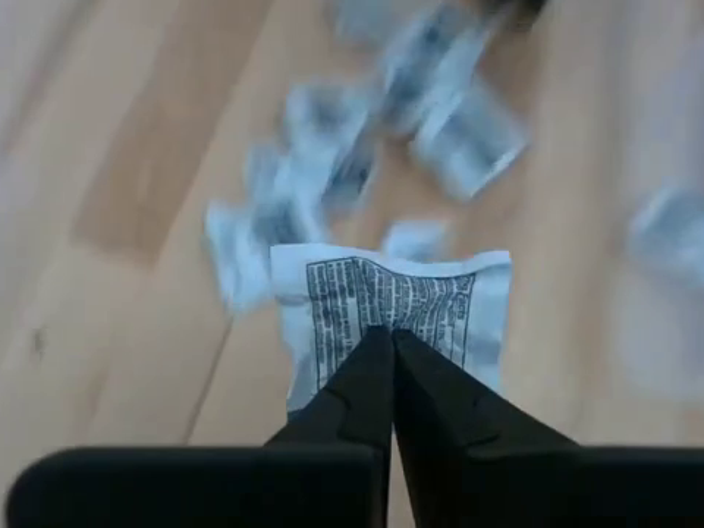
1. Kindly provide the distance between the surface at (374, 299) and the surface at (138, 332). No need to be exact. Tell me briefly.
~14 cm
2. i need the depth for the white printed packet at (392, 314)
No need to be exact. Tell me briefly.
Estimated at 11 cm.
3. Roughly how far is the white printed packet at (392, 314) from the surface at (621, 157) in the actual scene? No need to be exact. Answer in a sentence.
They're about 23 cm apart.
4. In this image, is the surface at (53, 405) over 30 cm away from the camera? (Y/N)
N.
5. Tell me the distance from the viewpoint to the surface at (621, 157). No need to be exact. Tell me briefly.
Maybe 28 cm.
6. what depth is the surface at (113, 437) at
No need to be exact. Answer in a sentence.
I'd say 20 cm.
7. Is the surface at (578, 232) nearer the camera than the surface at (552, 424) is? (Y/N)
N.
